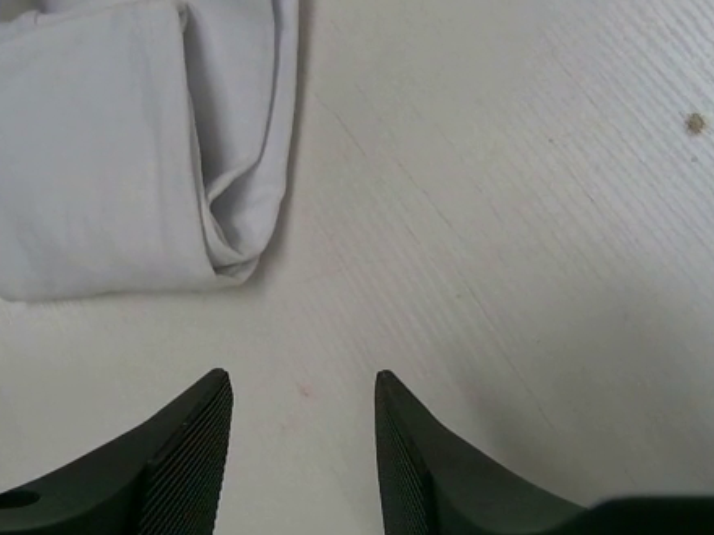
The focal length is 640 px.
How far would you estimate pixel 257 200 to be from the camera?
29.2 centimetres

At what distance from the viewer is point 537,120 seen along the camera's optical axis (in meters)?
0.234

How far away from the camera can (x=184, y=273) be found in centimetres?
27.5

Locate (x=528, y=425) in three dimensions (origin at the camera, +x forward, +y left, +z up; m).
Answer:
(0.236, -0.064, -0.059)

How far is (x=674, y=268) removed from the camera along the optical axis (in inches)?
8.41

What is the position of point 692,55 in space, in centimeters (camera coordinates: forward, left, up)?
(21.2, -10.7, 6.7)

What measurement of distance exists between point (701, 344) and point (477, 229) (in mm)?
85

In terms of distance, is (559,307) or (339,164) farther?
(339,164)

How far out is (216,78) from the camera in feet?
0.955

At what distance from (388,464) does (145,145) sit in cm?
20.7

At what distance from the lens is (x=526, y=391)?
0.237m

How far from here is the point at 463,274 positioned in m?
0.248

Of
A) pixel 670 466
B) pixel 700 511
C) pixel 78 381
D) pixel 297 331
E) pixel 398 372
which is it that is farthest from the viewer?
pixel 78 381

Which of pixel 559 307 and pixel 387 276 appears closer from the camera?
pixel 559 307

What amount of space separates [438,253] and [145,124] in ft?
0.456

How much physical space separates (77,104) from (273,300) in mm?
128

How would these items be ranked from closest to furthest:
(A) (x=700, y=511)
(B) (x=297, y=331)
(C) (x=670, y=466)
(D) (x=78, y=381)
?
(A) (x=700, y=511) → (C) (x=670, y=466) → (B) (x=297, y=331) → (D) (x=78, y=381)

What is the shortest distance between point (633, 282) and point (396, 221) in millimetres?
91

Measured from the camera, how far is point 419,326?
0.257 m

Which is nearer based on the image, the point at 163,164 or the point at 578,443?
the point at 578,443

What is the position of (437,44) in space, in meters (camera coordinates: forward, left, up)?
(0.252, -0.031, 0.085)

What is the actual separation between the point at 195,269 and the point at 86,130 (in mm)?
87

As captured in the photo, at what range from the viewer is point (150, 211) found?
0.275 meters
